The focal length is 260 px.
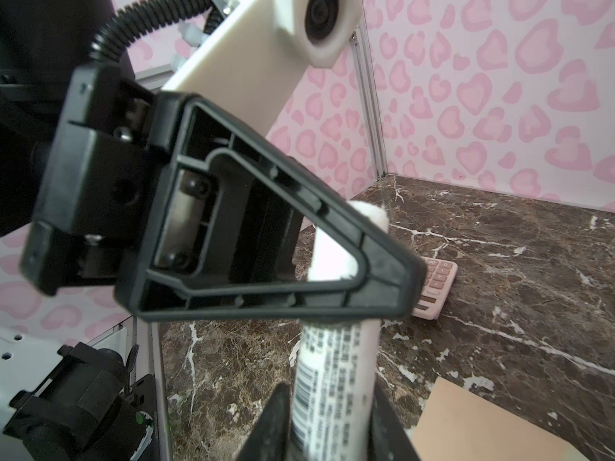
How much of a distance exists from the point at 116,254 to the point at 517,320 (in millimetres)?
407

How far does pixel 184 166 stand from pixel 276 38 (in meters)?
0.063

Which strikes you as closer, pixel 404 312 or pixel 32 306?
pixel 404 312

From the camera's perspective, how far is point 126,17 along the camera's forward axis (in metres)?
0.104

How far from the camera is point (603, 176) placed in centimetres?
40.6

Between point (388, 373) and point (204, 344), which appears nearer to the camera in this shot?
point (388, 373)

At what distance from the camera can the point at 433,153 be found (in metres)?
0.662

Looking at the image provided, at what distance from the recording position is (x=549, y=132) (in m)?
0.443

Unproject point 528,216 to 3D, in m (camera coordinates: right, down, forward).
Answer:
(0.406, -0.023, 0.445)

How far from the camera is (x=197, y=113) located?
0.084 metres

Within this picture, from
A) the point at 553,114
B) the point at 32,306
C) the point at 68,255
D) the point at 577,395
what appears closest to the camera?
the point at 68,255

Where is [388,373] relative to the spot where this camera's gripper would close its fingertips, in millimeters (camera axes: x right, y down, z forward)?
(95, 115, 219)

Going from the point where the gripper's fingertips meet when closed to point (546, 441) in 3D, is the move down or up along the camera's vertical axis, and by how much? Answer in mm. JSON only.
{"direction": "down", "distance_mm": 125}

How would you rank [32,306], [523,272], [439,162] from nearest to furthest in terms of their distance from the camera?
[523,272]
[32,306]
[439,162]

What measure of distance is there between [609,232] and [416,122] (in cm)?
44.2

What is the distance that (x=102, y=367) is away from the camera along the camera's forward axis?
0.999 feet

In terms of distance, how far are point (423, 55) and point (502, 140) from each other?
0.253 m

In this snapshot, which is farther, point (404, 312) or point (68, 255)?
point (68, 255)

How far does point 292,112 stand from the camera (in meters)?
0.675

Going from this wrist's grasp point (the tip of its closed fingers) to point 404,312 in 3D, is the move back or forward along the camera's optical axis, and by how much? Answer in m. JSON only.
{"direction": "back", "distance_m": 0.032}

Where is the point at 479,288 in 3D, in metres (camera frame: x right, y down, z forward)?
(0.255, 0.080, 0.363)

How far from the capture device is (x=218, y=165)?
8.5 cm

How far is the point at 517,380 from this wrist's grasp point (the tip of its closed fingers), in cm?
29.3

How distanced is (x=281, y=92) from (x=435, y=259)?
389 mm

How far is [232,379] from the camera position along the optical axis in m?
0.386

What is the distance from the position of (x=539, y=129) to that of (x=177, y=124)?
0.620 m

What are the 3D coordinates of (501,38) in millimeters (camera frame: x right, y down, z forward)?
(353, -327, 445)
